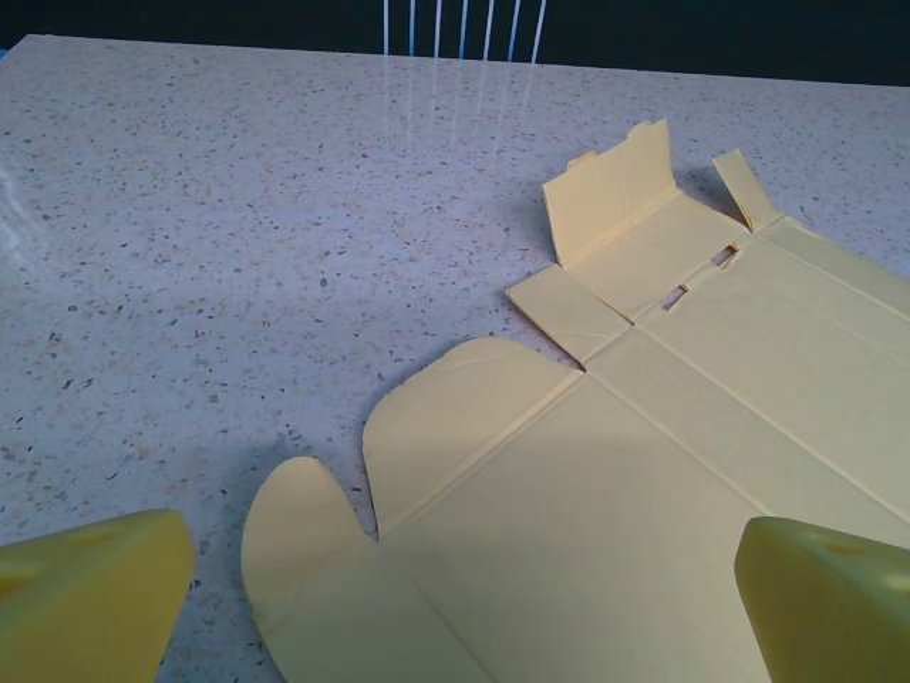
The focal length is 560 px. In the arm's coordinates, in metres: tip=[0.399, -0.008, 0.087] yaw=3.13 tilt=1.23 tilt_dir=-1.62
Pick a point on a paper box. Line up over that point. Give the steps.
Paper box: at (563, 508)
Going straight down, the gripper lands at: (434, 661)
Error right in the image: about 0.040 m
Error up in the image: about 0.046 m
Image right, in the arm's axes = (cos(yaw), sin(yaw)) = (cos(3.13), sin(3.13)) = (-1.000, 0.012)
Image up, in the arm's axes = (-sin(yaw), cos(yaw)) = (-0.012, -1.000)
Move = error right * image right + error up * image up = 0.040 * (-1.000, 0.012) + 0.046 * (-0.012, -1.000) = (-0.041, -0.046) m
New position = tip + move = (0.399, -0.008) + (-0.041, -0.046) = (0.358, -0.054) m
Distance to move = sqrt((-0.041)^2 + (-0.046)^2) = 0.062 m
Lined up before moving (within 0.02 m)? 0.062 >= 0.02, so no
